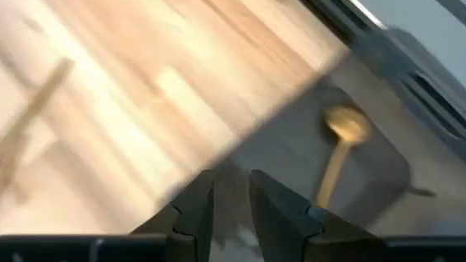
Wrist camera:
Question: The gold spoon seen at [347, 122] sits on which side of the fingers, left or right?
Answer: right

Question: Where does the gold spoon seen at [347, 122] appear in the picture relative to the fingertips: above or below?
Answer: Above.

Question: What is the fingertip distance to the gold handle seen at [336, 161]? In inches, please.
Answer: 6

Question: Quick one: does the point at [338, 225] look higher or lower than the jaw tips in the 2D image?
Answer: Lower.

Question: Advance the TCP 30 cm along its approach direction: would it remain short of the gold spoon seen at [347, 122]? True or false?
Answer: False.

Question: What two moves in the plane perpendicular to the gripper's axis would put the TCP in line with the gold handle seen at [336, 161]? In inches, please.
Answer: 4 to the right, 2 down

